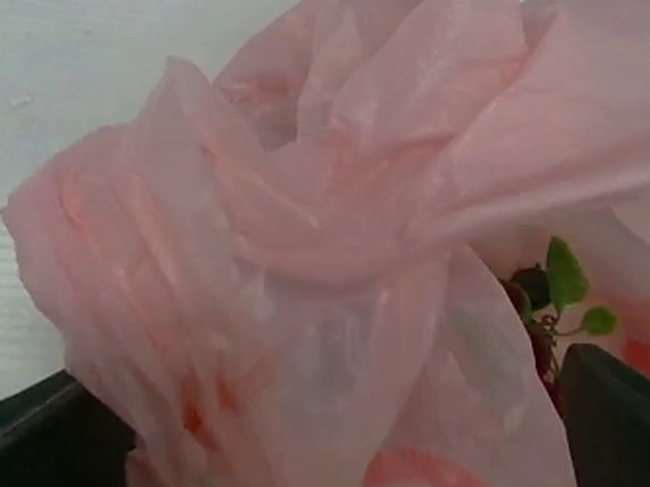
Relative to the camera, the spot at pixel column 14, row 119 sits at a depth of 29.6 centimetres.
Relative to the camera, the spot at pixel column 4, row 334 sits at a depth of 28.1 centimetres.
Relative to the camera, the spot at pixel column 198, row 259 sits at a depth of 13.5 centimetres.
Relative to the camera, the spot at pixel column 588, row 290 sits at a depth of 33.5 centimetres.
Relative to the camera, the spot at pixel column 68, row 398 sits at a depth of 11.4 centimetres.
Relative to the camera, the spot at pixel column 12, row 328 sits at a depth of 28.2 centimetres.
